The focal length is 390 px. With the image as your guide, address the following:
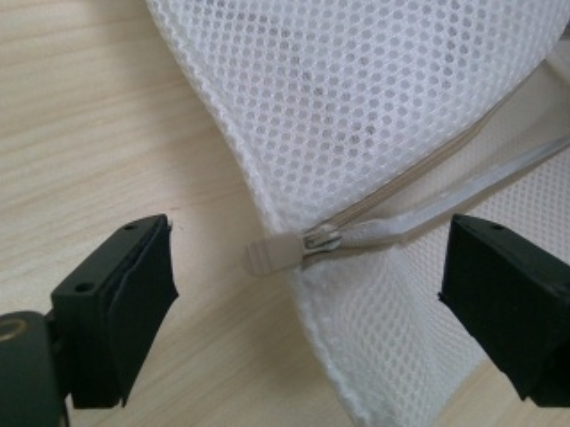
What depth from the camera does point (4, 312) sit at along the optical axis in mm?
127

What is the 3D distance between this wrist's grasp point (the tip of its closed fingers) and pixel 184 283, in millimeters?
61

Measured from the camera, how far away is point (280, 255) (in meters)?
0.09

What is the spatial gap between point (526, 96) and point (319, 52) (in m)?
0.18

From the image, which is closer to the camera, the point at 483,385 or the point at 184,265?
the point at 184,265

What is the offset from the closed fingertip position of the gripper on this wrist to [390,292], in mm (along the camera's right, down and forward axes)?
(31, 21, 24)

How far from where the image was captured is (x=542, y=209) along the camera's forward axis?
207 mm

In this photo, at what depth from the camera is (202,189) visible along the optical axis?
160mm

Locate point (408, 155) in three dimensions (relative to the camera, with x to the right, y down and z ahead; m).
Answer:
(0.033, -0.016, 0.105)

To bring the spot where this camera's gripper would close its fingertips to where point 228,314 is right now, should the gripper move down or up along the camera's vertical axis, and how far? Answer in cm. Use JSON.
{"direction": "down", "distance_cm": 3.3}

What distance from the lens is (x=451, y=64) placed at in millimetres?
129

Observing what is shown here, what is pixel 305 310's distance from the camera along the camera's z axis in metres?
0.10

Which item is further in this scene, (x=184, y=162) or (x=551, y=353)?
(x=184, y=162)

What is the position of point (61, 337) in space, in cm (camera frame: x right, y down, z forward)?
(-3.6, 2.0, 6.0)

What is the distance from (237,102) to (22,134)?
0.309 feet

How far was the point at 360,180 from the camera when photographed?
0.10m

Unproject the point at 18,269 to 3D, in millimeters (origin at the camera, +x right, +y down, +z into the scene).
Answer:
(-94, 20, 131)

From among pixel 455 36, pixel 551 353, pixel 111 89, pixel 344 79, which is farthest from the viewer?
pixel 111 89

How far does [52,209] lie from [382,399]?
0.431 feet

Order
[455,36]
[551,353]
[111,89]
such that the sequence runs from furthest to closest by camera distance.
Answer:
[111,89], [455,36], [551,353]

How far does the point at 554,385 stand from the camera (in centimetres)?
6.6

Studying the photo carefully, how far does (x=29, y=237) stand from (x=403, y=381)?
0.14 meters

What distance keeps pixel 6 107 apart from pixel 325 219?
0.13 metres

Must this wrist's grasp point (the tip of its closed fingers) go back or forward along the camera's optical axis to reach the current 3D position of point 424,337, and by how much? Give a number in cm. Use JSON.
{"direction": "forward", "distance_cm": 3.0}

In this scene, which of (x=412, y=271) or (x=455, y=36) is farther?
(x=412, y=271)

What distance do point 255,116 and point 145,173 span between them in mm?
70

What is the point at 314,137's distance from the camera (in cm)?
10.1
